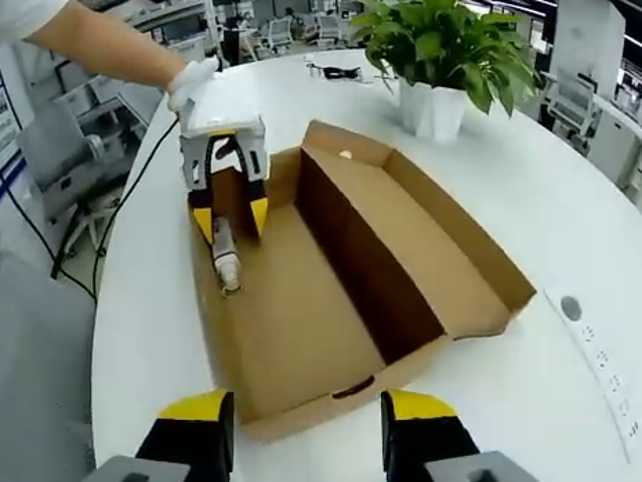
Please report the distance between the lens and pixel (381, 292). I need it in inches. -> 10.5 inches
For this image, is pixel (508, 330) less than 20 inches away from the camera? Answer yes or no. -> yes
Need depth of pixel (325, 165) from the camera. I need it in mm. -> 350 millimetres
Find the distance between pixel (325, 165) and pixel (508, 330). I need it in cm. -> 29.4 centimetres
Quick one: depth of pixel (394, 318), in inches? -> 9.9 inches
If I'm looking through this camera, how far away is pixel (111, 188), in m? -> 1.893 metres
